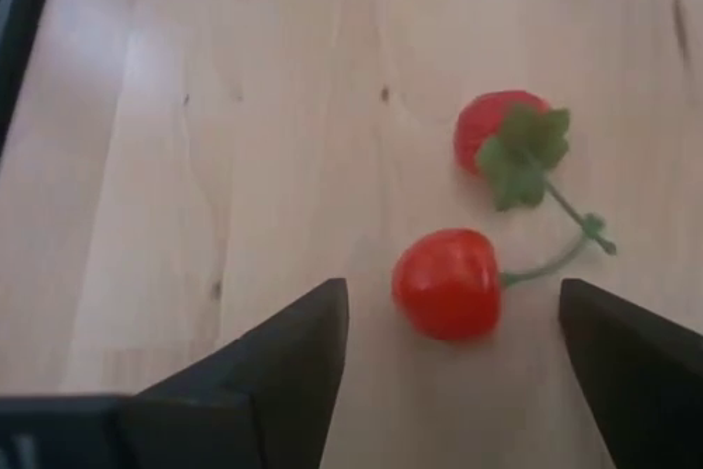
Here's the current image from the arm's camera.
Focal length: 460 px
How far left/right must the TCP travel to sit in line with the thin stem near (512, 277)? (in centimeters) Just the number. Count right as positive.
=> 1.4
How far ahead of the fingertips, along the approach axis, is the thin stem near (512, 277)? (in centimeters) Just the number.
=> 0.9
